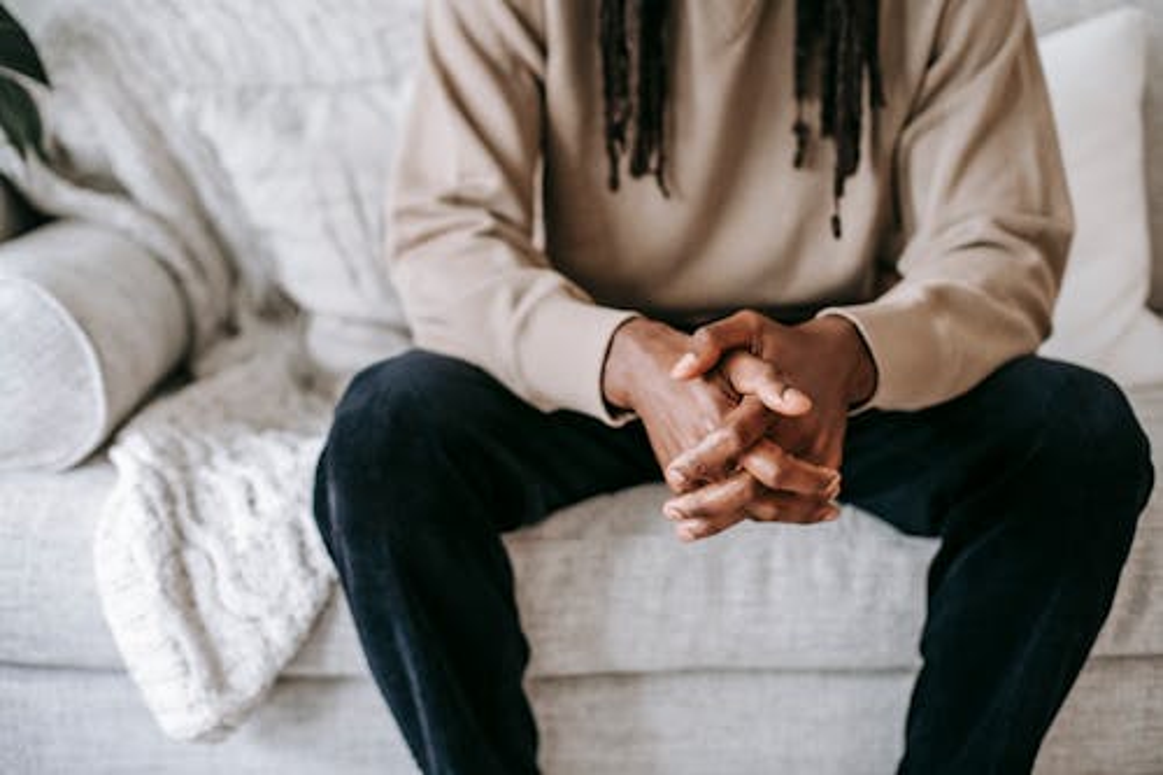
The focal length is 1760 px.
Query: How far from the camera would you say the white knit blanket at pixel x=217, y=541 is?
Options: 5.6 ft | 11.3 ft | 22.6 ft | 2.8 ft
Result: 5.6 ft
